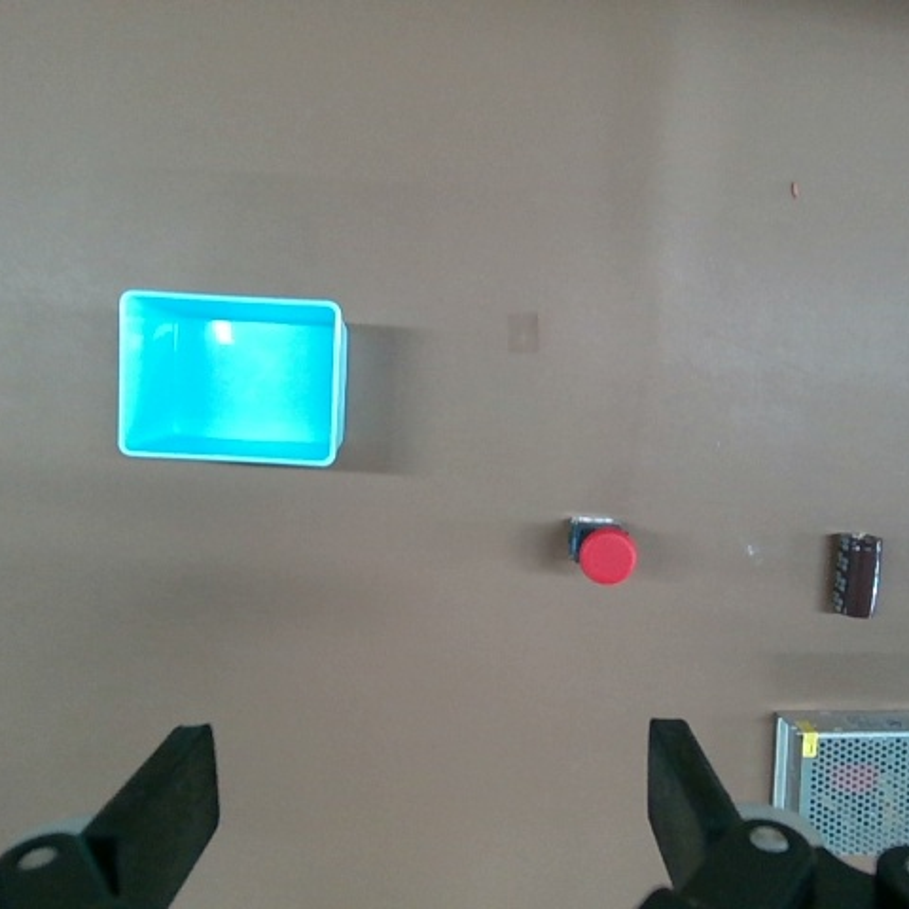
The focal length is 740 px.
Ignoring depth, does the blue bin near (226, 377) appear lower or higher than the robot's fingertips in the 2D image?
Higher.
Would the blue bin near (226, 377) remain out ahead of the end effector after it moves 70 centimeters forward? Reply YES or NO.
NO.
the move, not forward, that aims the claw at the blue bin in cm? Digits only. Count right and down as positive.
[-18.3, -9.2]
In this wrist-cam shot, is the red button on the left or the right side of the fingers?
right
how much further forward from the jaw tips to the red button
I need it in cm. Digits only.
32.4
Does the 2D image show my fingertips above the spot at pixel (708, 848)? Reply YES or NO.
YES.
